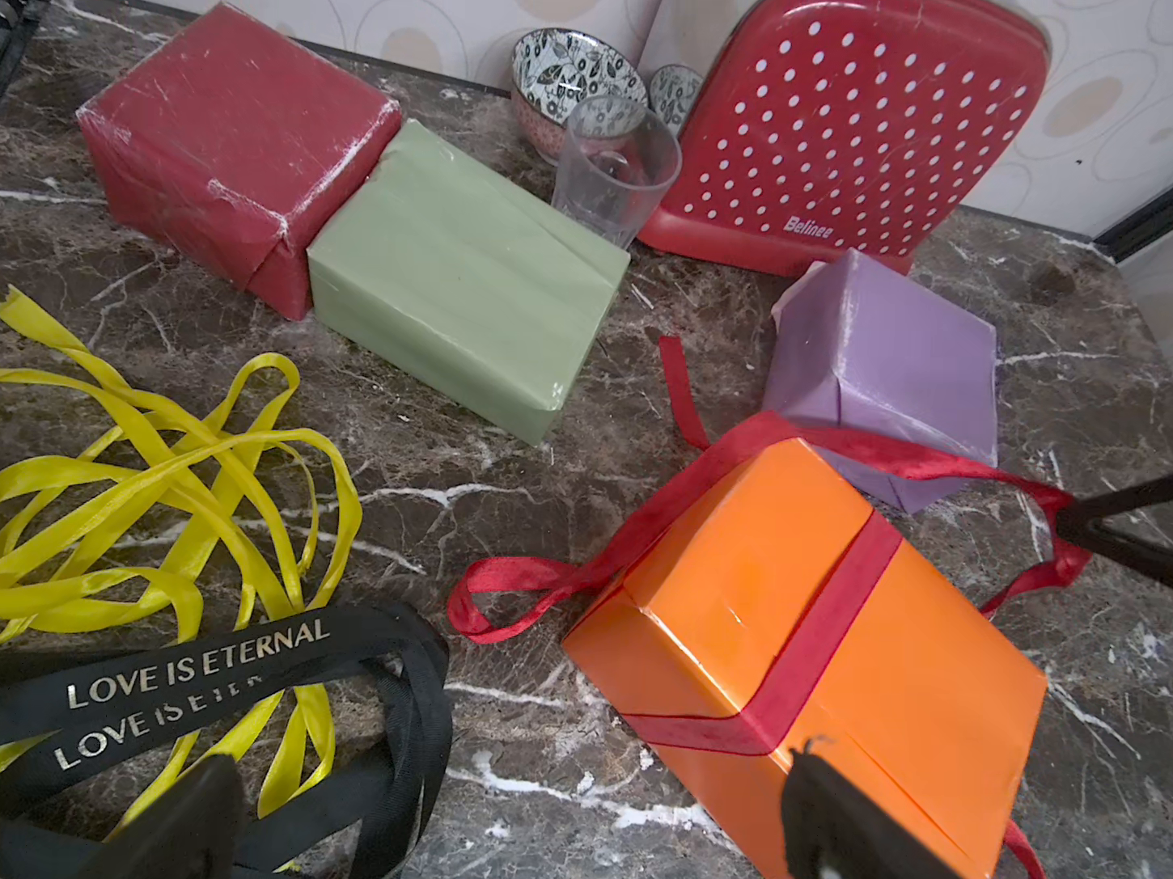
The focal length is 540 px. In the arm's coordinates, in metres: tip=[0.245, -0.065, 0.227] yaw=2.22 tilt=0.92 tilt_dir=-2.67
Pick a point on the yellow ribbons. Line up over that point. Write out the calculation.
Yellow ribbons: at (100, 521)
Where the gripper would land: (420, 758)
Gap right in the picture ≈ -0.168 m
Gap up in the picture ≈ 0.104 m
Picture right, in the arm's axes = (cos(yaw), sin(yaw)) = (cos(2.22), sin(2.22)) = (-0.605, 0.797)
Picture up, in the arm's axes = (-sin(yaw), cos(yaw)) = (-0.797, -0.605)
Move = gap right × picture right + gap up × picture up = -0.168 × (-0.605, 0.797) + 0.104 × (-0.797, -0.605) = (0.019, -0.197) m
Goal = tip + move = (0.245, -0.065) + (0.019, -0.197) = (0.264, -0.262) m
Distance to move = √(0.019² + (-0.197)²) = 0.198 m
Lined up before the move (within 0.02 m)? 0.198 ≥ 0.02, so no
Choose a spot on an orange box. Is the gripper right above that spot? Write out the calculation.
Orange box: at (791, 600)
Where the gripper would land: (420, 758)
Gap right in the picture ≈ 0.157 m
Gap up in the picture ≈ 0.062 m
Picture right, in the arm's axes = (cos(yaw), sin(yaw)) = (cos(2.22), sin(2.22)) = (-0.605, 0.797)
Picture up, in the arm's axes = (-sin(yaw), cos(yaw)) = (-0.797, -0.605)
Move = gap right × picture right + gap up × picture up = 0.157 × (-0.605, 0.797) + 0.062 × (-0.797, -0.605) = (-0.144, 0.088) m
Goal = tip + move = (0.245, -0.065) + (-0.144, 0.088) = (0.101, 0.023) m
Distance to move = √((-0.144)² + 0.088²) = 0.169 m
Lined up (within 0.02 m)? 0.169 ≥ 0.02, so no
